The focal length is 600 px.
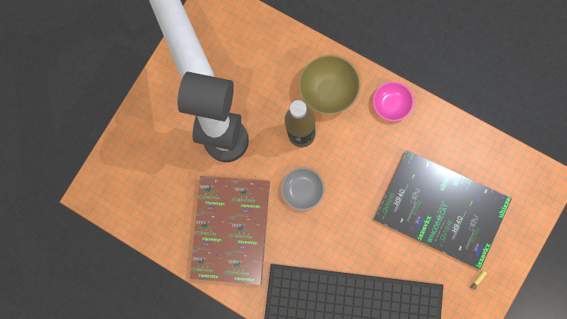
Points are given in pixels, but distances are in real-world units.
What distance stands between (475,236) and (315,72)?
483mm

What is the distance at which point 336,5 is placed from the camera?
218.8 cm

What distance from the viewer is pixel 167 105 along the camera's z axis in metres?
1.348

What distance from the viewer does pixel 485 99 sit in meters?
2.102

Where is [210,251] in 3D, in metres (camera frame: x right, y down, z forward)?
(-0.153, 0.194, 1.268)

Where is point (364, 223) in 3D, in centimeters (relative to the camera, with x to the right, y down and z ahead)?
(17.2, 13.5, 128.2)

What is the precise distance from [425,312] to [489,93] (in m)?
1.112

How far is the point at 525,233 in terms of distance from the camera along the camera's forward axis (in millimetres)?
1260

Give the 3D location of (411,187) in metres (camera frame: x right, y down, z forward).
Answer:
(0.269, 0.058, 1.274)

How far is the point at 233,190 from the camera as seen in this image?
1.286 metres

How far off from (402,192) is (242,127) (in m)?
0.366

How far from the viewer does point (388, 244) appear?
1272 millimetres

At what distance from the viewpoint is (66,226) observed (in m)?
2.118

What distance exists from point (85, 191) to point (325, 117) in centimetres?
55.3

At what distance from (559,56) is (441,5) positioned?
1.448 ft

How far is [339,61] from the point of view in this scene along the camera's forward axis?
130.3cm

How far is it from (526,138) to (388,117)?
0.980m

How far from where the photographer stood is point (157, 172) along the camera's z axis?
1325 millimetres
